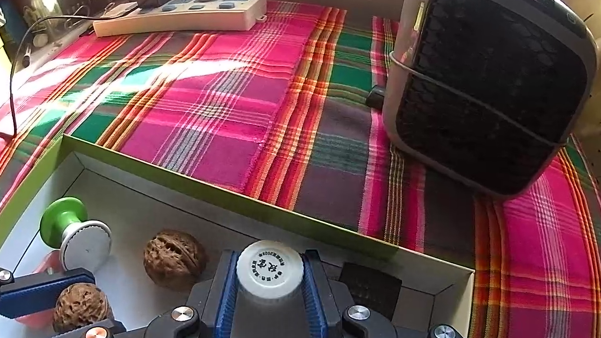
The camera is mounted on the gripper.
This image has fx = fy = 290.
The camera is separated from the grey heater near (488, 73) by 0.099 m.
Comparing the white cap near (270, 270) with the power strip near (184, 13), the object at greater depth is the power strip.
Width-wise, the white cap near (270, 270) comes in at 0.026 m.
